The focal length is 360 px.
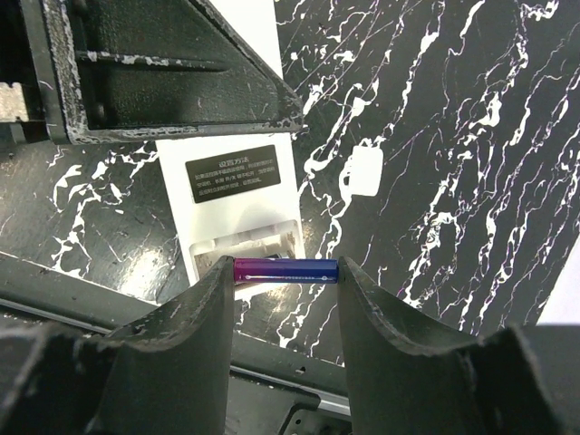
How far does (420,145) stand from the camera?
0.391m

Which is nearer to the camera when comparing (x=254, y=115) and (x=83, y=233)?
(x=254, y=115)

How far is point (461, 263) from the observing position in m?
0.446

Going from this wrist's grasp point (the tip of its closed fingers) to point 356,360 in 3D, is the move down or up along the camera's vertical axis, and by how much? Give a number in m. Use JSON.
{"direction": "down", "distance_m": 0.022}

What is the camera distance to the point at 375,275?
0.400 m

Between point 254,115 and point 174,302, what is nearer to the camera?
point 174,302

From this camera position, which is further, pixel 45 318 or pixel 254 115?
pixel 45 318

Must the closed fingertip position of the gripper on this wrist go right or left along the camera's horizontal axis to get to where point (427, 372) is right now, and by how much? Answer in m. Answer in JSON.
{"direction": "right", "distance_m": 0.021}

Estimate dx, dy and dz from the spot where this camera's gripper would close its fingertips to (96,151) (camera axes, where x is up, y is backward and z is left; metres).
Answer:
(0.074, -0.128, 0.153)

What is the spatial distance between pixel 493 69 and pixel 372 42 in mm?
169

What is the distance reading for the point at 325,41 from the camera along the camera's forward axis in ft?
1.087

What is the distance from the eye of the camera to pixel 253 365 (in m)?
0.369

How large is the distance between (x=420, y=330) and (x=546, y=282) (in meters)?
0.569

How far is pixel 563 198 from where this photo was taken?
50.0 cm

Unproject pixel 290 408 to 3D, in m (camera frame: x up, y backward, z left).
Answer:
(-0.205, -0.387, 0.003)

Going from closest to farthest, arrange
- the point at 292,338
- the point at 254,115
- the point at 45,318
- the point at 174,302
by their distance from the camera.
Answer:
the point at 174,302
the point at 254,115
the point at 45,318
the point at 292,338

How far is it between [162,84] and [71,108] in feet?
0.100

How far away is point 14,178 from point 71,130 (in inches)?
8.56

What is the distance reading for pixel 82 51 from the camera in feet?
0.332

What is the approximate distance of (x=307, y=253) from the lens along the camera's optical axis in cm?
36.3

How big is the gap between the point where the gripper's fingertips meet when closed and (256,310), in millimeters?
218

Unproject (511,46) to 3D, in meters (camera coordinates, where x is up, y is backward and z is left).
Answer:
(0.208, -0.417, -0.259)

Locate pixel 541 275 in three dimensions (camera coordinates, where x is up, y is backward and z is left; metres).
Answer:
(-0.080, -0.512, -0.361)

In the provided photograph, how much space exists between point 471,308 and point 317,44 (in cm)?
37.9

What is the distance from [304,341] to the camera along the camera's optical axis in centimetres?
38.0

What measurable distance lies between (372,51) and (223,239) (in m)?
0.289

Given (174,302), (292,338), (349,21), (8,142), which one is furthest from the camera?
(292,338)
